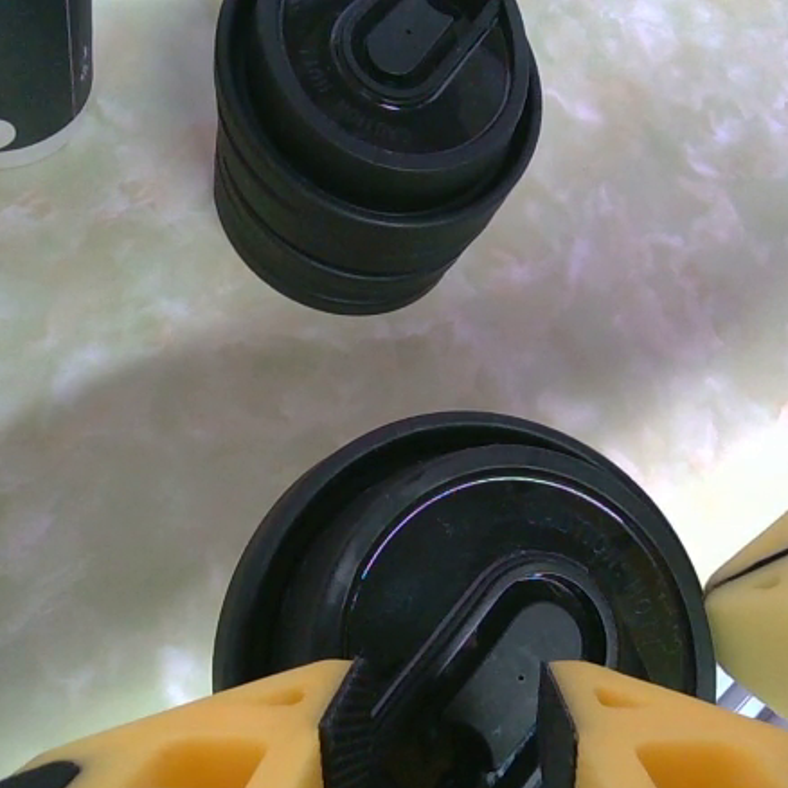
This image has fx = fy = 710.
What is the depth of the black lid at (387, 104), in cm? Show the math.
True size ≈ 6.8 cm
Opposite edges: (259, 104), (524, 104)
Apparent size = 524 - 259 = 265 px
Depth = focal length · true size / apparent size = 710 · 6.8 / 265 = 18.2 cm
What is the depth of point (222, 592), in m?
0.21
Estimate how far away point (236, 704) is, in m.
0.07
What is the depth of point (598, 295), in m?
0.29
